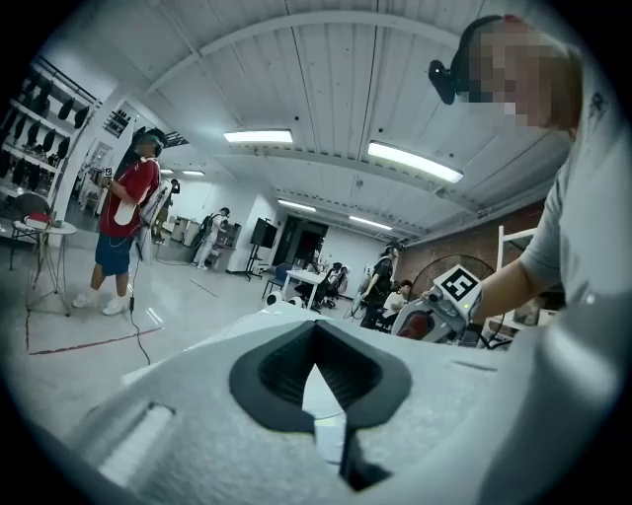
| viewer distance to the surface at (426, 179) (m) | 2.07 |
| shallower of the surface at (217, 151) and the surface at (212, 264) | surface at (217, 151) |
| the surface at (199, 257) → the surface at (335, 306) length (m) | 3.73 |
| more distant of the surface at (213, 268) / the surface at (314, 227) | surface at (314, 227) |
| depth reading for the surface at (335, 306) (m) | 3.82 |
